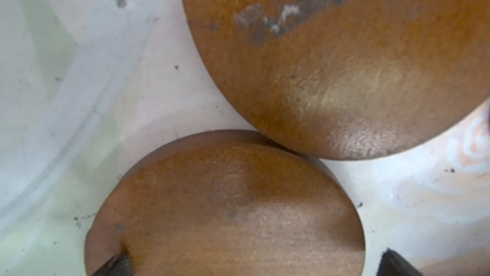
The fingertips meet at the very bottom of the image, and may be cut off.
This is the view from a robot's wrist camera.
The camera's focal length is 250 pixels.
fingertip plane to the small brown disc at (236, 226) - 0.006 metres
